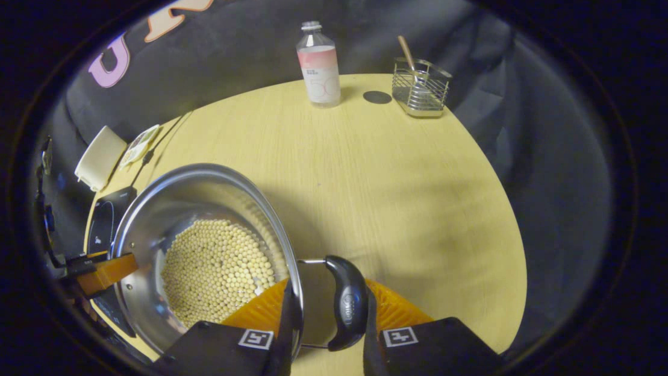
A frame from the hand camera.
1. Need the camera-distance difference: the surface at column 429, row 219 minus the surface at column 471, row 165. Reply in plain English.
I'd say -3.9 centimetres.
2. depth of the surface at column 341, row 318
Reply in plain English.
9.3 centimetres from the camera.
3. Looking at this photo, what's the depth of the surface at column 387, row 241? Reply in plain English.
Somewhere near 19.2 centimetres.
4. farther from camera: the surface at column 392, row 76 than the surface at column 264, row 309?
yep
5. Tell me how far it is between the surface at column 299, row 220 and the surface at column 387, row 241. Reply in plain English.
Approximately 10.1 centimetres.
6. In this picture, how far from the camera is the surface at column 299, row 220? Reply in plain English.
Looks like 21.3 centimetres.
